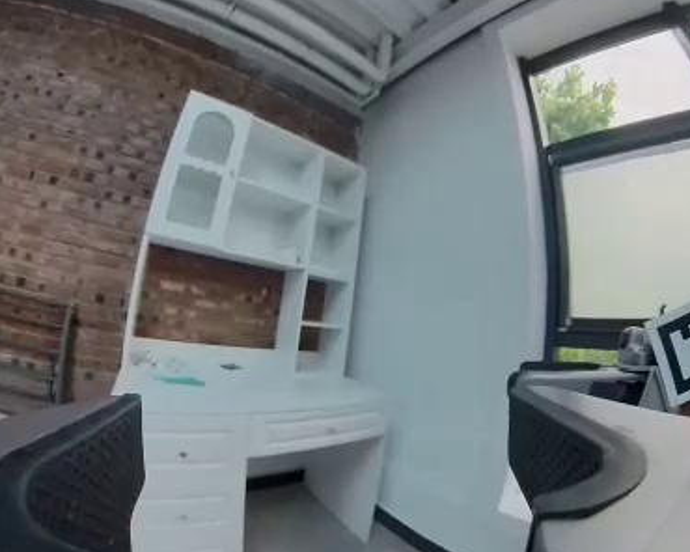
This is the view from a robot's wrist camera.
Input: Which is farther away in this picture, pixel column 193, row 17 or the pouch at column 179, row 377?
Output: Pixel column 193, row 17
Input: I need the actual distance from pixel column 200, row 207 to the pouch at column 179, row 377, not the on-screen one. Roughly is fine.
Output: 66cm
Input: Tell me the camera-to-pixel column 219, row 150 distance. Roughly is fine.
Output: 110cm
